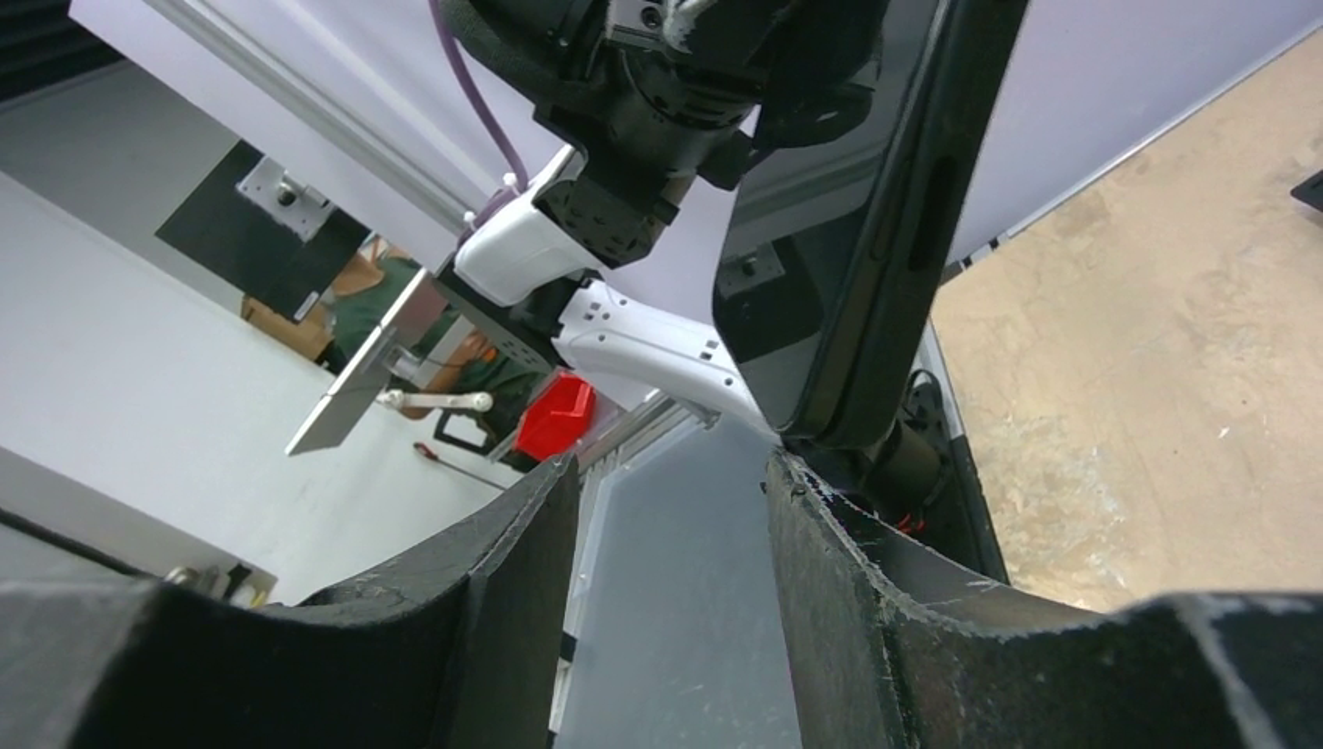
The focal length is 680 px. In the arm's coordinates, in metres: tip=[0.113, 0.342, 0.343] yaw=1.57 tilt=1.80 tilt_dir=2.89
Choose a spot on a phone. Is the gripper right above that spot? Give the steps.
Phone: at (851, 234)
Going straight down, the gripper lands: below the image
Error right in the image ≈ 0.066 m
Error up in the image ≈ -0.002 m
Image right, in the arm's axes = (cos(yaw), sin(yaw)) = (cos(1.57), sin(1.57)) = (0.001, 1.000)
Image up, in the arm's axes = (-sin(yaw), cos(yaw)) = (-1.000, 0.001)
Move = error right × image right + error up × image up = 0.066 × (0.001, 1.000) + (-0.002) × (-1.000, 0.001) = (0.002, 0.066) m
Target = tip + move = (0.113, 0.342) + (0.002, 0.066) = (0.115, 0.408) m
Distance to move = √(0.002² + 0.066²) = 0.066 m
Lined up (within 0.02 m)? 0.066 ≥ 0.02, so no
